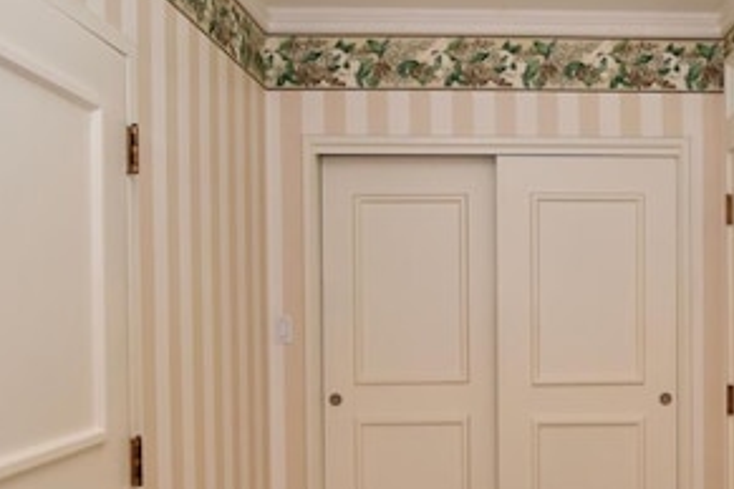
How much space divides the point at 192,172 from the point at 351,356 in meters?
0.98

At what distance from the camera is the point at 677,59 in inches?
102

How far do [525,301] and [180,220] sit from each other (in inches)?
49.5

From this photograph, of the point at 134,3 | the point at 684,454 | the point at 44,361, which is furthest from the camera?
the point at 684,454

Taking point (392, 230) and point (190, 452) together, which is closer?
point (190, 452)

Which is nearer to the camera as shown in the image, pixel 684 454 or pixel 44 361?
pixel 44 361

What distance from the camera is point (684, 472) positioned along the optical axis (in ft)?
8.09

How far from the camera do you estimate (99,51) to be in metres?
1.74

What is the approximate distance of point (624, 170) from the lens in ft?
8.63

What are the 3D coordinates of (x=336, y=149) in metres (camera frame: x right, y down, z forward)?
(-0.08, -0.35, 2.84)

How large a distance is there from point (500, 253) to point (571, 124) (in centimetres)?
57

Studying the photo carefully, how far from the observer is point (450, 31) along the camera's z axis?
275 centimetres

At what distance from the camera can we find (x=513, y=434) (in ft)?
8.61

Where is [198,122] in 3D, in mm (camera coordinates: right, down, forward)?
(-454, -341, 2273)

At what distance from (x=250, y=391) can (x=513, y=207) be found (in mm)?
1170

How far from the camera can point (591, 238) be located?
8.66ft

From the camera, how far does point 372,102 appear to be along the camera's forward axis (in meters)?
2.82

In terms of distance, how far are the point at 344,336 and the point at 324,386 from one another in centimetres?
21

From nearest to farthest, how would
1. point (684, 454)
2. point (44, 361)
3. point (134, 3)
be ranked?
point (44, 361), point (134, 3), point (684, 454)

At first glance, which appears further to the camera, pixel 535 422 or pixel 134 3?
pixel 535 422

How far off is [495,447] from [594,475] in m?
0.41

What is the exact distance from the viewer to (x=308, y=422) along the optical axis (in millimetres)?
2786

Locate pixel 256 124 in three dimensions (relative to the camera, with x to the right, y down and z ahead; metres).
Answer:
(-0.36, -0.42, 2.79)
